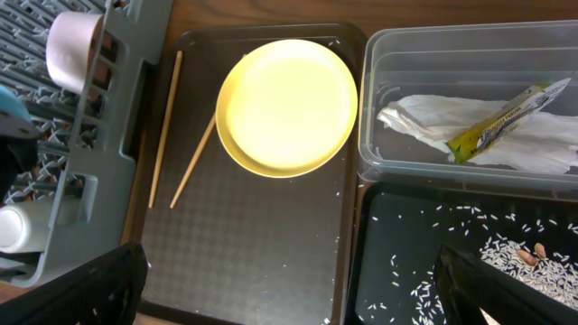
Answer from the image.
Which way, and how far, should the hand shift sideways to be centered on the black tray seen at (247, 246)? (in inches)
left: 2
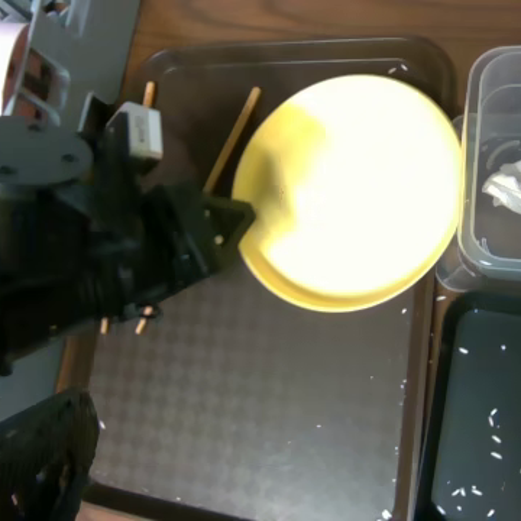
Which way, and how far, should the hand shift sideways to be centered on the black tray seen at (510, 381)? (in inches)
right: 5
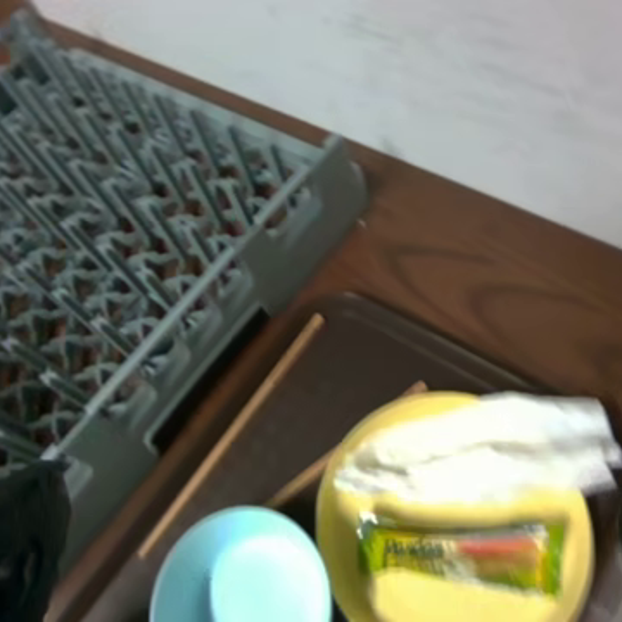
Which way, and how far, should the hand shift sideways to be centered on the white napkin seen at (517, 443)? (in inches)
right: 5
